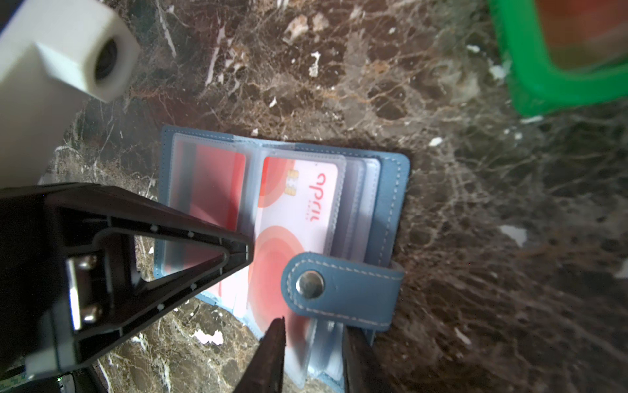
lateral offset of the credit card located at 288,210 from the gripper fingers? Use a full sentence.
To line the gripper up with the credit card located at 288,210, it needs to move 13 mm left.
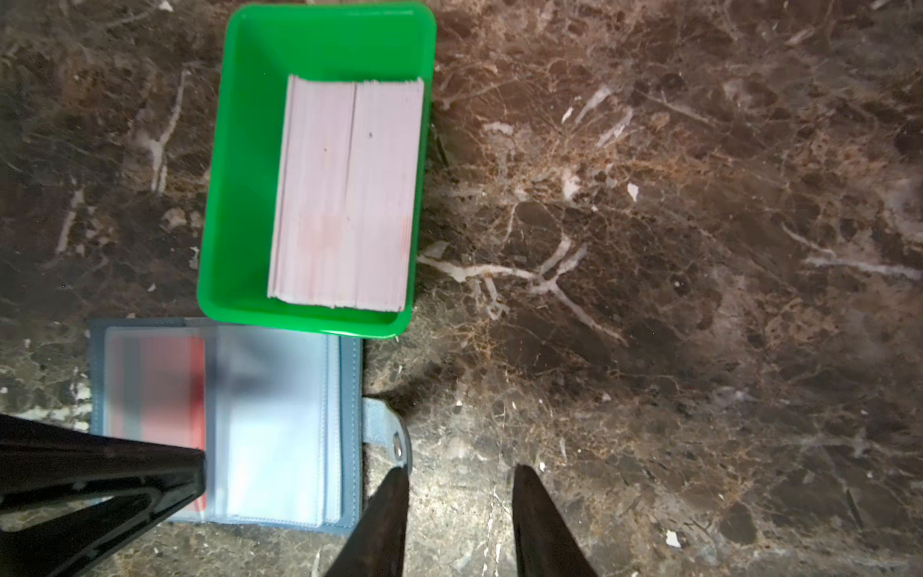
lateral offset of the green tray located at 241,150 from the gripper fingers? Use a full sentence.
To line the gripper up with the green tray located at 241,150, it needs to move 101 mm left.
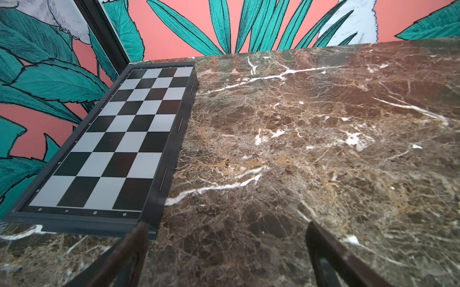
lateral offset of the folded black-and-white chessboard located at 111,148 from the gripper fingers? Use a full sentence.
To line the gripper up with the folded black-and-white chessboard located at 111,148, it needs to move 125 mm left.
